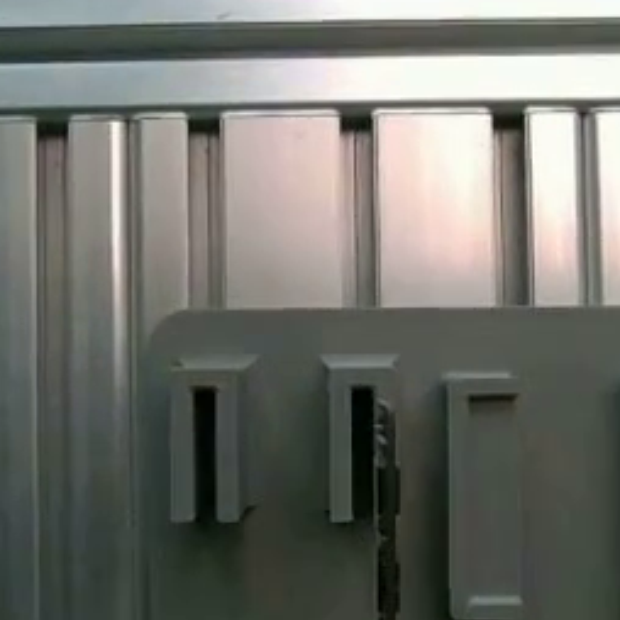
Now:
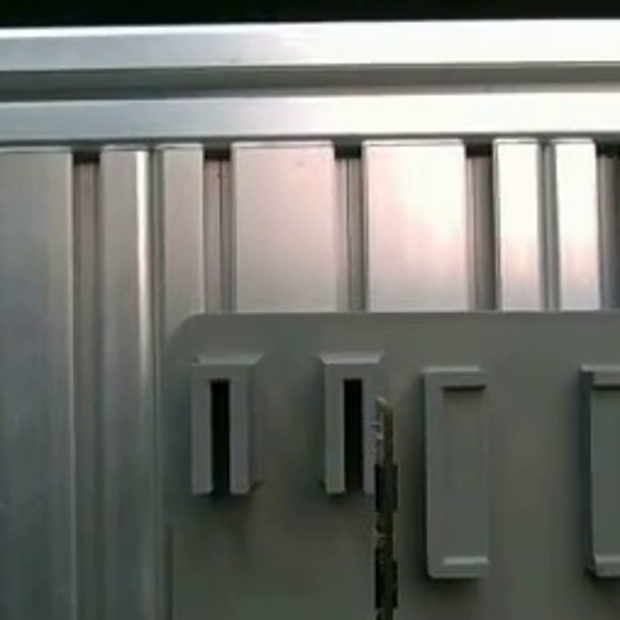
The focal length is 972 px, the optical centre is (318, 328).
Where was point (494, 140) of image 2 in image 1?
[526, 108]
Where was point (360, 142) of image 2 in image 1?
[370, 111]
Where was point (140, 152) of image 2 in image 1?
[114, 123]
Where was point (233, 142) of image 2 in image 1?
[222, 111]
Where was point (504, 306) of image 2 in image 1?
[537, 301]
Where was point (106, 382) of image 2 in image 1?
[74, 389]
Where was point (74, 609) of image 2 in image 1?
out of view
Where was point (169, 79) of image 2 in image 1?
[149, 39]
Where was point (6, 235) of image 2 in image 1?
out of view
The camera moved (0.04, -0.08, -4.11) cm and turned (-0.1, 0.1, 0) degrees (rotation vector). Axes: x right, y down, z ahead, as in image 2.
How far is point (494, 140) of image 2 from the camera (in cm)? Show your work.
Match in image 1: (526, 108)
Lens distortion: small
Corrected for the turn = (526, 108) rotated by (0.1, -0.1, 0) degrees = (524, 106)
Disparity in y = 106 - 140 = -34 px
Pixels from centre = 106 - 328 = -222 px
Depth = (focal length * move down - pixels from centre * move ahead) / disparity = (972 * (-0.08) - (-222) * (-4.11)) / (-34) = (-77.76 - 912.42) / (-34) = -990.18 / (-34) = 29.1 cm
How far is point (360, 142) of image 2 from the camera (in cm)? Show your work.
Match in image 1: (370, 111)
Lens distortion: small
Corrected for the turn = (370, 111) rotated by (0.1, -0.1, 0) degrees = (368, 109)
Disparity in y = 109 - 142 = -33 px
Pixels from centre = 109 - 328 = -219 px
Depth = (focal length * move down - pixels from centre * move ahead) / disparity = (972 * (-0.08) - (-219) * (-4.11)) / (-33) = (-77.76 - 900.09) / (-33) = -977.85 / (-33) = 29.6 cm
